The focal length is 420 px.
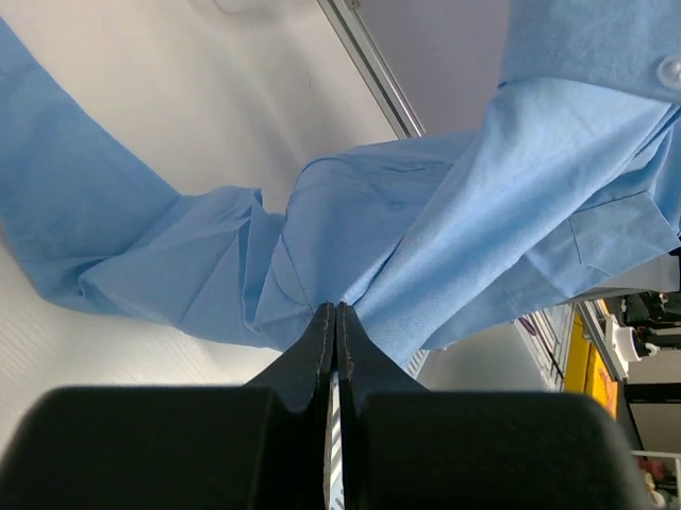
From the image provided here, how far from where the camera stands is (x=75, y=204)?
0.344 m

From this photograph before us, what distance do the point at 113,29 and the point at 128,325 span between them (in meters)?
0.297

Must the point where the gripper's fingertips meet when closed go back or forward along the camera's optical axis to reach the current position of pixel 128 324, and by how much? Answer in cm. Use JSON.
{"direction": "forward", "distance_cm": 20.3}

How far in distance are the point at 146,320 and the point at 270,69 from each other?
377mm

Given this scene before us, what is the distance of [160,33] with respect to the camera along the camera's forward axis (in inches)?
17.64

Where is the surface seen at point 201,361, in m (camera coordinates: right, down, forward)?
(-0.133, 0.097, 0.390)

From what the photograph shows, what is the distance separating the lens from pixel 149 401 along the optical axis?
1.30 inches

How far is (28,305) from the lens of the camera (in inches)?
12.05

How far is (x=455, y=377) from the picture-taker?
27.20 inches

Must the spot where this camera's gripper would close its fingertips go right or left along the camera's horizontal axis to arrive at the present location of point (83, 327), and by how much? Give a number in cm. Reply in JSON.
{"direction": "left", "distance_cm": 20.4}

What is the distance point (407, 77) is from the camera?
2.515 ft

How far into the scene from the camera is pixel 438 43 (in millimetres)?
711

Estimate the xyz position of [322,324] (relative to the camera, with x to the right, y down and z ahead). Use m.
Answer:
(-0.005, 0.019, 0.118)

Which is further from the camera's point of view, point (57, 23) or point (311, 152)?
point (311, 152)

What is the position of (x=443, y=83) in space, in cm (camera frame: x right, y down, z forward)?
(18.3, -31.9, 74.7)

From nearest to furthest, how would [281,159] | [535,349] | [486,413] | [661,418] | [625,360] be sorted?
[486,413]
[281,159]
[535,349]
[625,360]
[661,418]

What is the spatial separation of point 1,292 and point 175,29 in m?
0.335

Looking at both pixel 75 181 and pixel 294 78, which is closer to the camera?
pixel 75 181

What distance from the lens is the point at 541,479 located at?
0.097 feet

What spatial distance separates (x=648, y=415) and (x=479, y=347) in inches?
159.03

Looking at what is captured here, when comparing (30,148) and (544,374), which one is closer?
(30,148)

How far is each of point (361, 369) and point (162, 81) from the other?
0.452 m

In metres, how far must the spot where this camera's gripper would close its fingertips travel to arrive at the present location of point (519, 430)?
0.119

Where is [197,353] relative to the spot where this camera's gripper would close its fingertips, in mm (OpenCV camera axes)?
(-135, 70, 241)

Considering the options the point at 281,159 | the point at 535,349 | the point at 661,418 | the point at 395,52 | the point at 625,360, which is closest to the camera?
the point at 281,159

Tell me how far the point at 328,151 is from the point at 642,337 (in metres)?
1.265

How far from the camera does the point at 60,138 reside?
0.347 m
